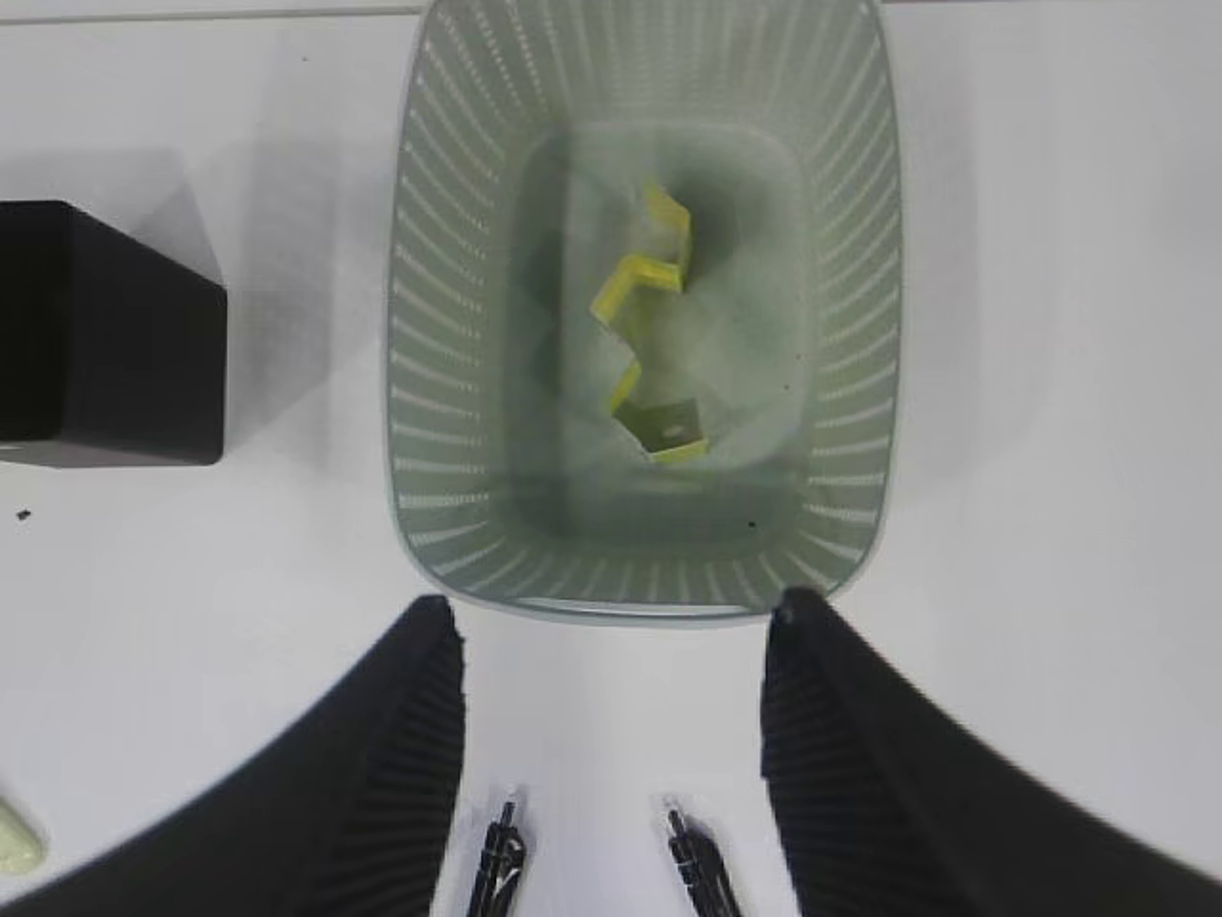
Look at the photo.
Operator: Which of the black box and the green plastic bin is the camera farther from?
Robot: Measured from the camera, the farther of the black box and the green plastic bin is the green plastic bin.
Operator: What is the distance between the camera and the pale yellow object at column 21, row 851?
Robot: Along the camera's viewing axis, the pale yellow object at column 21, row 851 is 0.365m out.
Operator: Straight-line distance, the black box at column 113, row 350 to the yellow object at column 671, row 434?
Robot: Taking depth into account, the black box at column 113, row 350 and the yellow object at column 671, row 434 are 0.196m apart.
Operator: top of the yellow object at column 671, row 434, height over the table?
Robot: Measured up from the table, the highest point of the yellow object at column 671, row 434 is at 0.031m.
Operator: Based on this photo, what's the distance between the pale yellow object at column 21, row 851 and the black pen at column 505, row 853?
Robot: The segment joining the pale yellow object at column 21, row 851 and the black pen at column 505, row 853 has a length of 0.191m.
